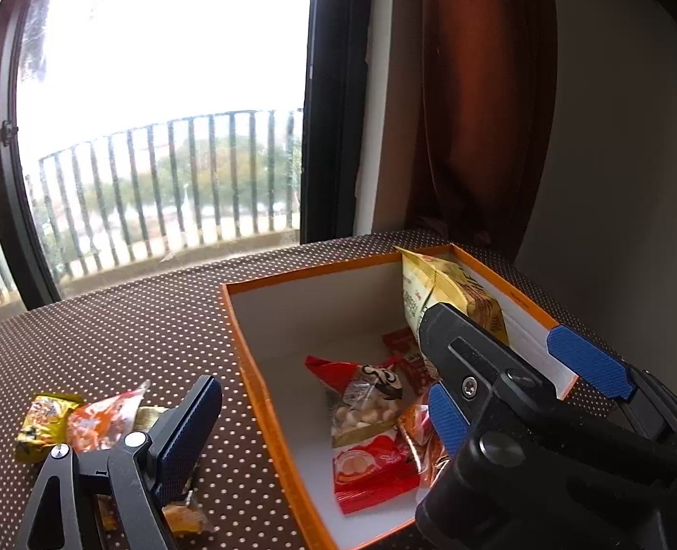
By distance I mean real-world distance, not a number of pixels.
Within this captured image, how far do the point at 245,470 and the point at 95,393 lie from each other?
21.3 cm

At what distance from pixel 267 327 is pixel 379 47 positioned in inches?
23.67

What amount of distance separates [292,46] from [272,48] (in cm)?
4.7

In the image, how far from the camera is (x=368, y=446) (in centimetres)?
22.9

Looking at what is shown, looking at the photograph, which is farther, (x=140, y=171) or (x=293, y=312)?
(x=140, y=171)

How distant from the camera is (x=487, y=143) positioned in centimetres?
52.5

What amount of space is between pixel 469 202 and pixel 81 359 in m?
0.783

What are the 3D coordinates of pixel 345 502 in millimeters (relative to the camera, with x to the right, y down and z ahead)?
(8, 188, 196)

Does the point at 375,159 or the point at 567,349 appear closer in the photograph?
the point at 567,349

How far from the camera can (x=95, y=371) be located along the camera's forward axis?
0.275 meters

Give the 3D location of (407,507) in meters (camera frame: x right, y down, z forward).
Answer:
(0.062, 0.197, 0.194)

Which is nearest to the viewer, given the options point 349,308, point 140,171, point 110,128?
point 349,308

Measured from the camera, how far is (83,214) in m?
0.480

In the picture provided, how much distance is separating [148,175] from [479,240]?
2.567 ft

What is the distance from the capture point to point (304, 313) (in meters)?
0.316

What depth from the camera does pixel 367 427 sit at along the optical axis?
24.1 cm

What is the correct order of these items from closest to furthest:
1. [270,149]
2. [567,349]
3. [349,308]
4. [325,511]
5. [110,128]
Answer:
[567,349] → [325,511] → [349,308] → [110,128] → [270,149]

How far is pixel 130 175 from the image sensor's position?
0.512 metres

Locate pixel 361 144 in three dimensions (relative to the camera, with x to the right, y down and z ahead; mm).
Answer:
(55, -306, 652)

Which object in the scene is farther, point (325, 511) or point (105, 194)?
point (105, 194)

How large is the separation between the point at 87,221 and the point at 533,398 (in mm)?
770

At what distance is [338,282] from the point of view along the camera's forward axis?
1.029ft

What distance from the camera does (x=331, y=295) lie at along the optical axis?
1.048 ft
